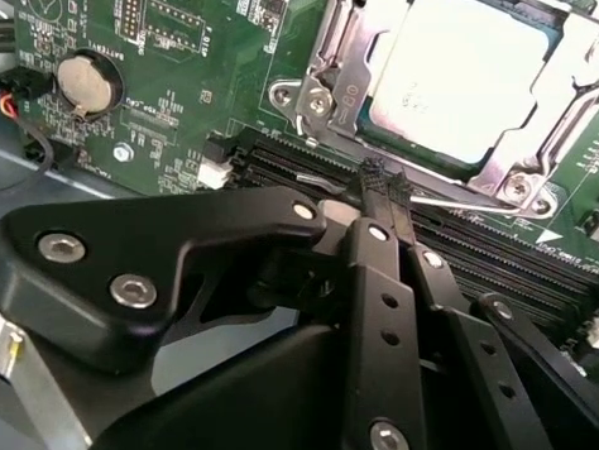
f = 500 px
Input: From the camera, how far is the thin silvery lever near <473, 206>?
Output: 6.6 in
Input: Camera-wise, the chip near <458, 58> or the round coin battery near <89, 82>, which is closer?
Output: the chip
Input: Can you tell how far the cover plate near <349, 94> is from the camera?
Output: 6.0 in
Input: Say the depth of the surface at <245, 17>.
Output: 6.1 in
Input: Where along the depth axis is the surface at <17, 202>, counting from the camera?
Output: 7.3 in
